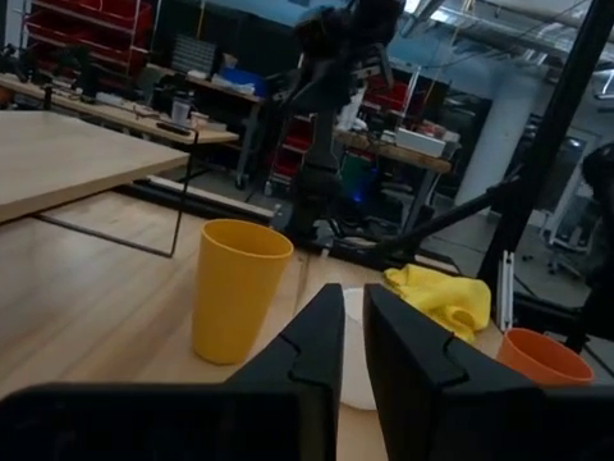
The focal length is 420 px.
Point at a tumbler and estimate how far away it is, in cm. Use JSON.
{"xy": [238, 288], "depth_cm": 36.1}
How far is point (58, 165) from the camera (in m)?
0.343
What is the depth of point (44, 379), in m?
0.320
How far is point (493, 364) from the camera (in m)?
0.064
